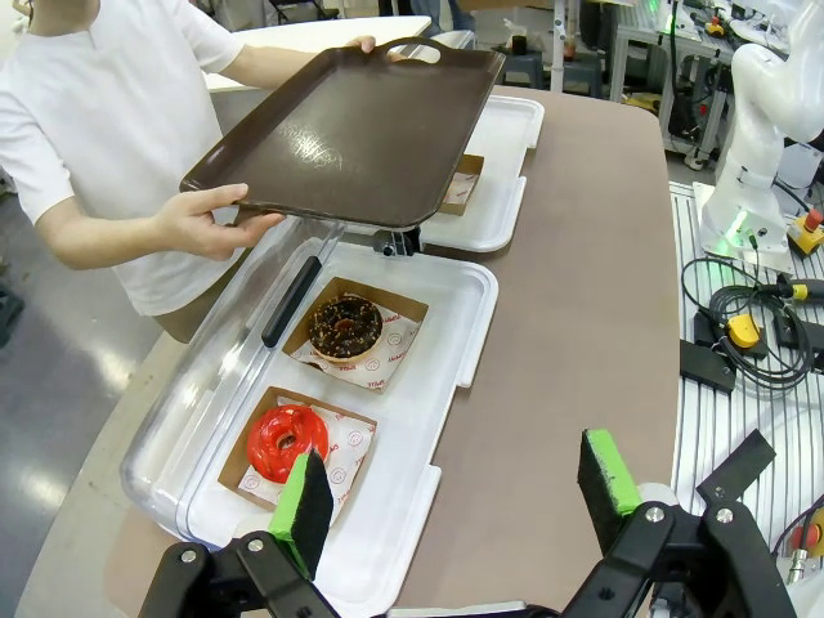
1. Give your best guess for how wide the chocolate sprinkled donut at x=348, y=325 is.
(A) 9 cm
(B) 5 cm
A
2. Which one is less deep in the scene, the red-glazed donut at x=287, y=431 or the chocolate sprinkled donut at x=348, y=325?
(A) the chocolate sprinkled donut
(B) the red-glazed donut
B
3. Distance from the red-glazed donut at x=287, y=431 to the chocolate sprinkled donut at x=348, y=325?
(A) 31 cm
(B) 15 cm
B
